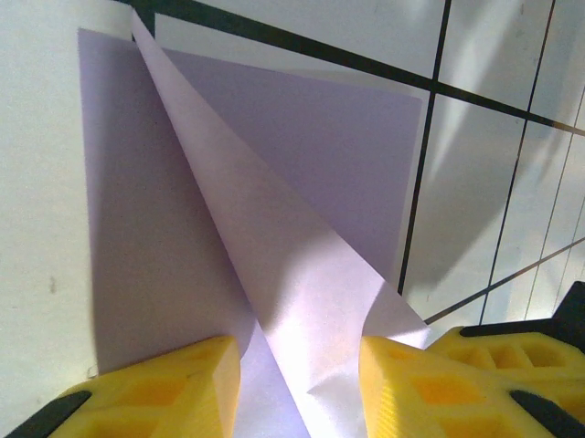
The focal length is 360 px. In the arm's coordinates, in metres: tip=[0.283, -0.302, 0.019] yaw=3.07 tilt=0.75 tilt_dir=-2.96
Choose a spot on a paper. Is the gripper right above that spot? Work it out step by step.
Paper: pixel (312, 289)
Spot straight below the gripper: (280, 341)
Offset right in the picture ≈ 0.007 m
Offset up in the picture ≈ 0.016 m
Picture right, in the arm's axes = (cos(yaw), sin(yaw)) = (cos(3.07), sin(3.07)) = (-0.997, 0.072)
Picture up, in the arm's axes = (-sin(yaw), cos(yaw)) = (-0.072, -0.997)
Move = offset right · picture right + offset up · picture up = 0.007 · (-0.997, 0.072) + 0.016 · (-0.072, -0.997) = (-0.008, -0.015) m
Goal = tip + move = (0.283, -0.302) + (-0.008, -0.015) = (0.275, -0.317) m
Distance to move = √((-0.008)² + (-0.015)²) = 0.017 m
Lined up (within 0.02 m)? 0.017 < 0.02, so yes
